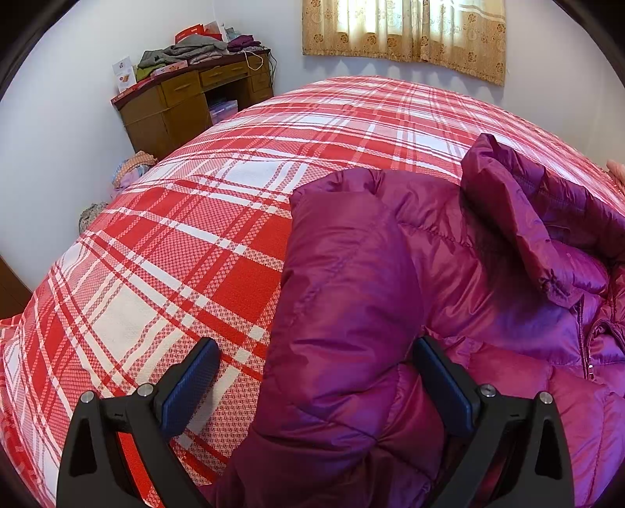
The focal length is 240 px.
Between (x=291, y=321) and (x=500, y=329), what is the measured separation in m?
0.109

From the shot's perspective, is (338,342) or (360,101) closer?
(338,342)

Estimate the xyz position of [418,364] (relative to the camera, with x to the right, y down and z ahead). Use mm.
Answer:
(47, 43, 94)

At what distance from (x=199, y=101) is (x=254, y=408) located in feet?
5.329

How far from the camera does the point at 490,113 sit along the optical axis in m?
0.450

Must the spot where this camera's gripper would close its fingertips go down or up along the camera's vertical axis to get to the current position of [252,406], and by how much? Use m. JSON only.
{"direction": "down", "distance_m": 0.026}

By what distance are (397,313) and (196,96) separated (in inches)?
63.58

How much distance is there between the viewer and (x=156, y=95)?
823 millimetres

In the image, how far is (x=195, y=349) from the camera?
0.091 meters

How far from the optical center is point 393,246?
0.102m

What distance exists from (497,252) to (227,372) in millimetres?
164

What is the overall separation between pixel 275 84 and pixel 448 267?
1995 millimetres

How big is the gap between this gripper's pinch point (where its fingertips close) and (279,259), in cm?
4.6

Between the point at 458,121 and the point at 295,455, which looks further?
the point at 458,121

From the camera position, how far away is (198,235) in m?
0.159

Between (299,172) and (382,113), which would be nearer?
(299,172)

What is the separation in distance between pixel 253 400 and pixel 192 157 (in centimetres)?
28.9

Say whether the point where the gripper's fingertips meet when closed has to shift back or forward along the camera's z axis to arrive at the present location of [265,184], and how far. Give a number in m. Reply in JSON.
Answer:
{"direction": "forward", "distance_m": 0.064}

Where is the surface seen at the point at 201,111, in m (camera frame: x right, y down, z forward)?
(-0.701, -0.979, 1.138)

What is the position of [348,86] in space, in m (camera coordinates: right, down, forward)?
(0.098, -0.520, 0.536)

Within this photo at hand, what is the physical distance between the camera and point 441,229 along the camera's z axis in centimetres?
13.0

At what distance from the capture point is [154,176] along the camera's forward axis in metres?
0.238

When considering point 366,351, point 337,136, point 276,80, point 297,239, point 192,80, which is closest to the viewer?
point 366,351

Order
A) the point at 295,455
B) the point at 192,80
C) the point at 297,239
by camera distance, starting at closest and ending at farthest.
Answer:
1. the point at 295,455
2. the point at 297,239
3. the point at 192,80

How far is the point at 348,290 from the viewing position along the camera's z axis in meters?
0.088

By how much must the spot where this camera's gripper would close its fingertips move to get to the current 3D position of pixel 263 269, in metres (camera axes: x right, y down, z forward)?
(-0.029, -0.034, 0.006)

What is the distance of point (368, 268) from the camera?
9.4 centimetres
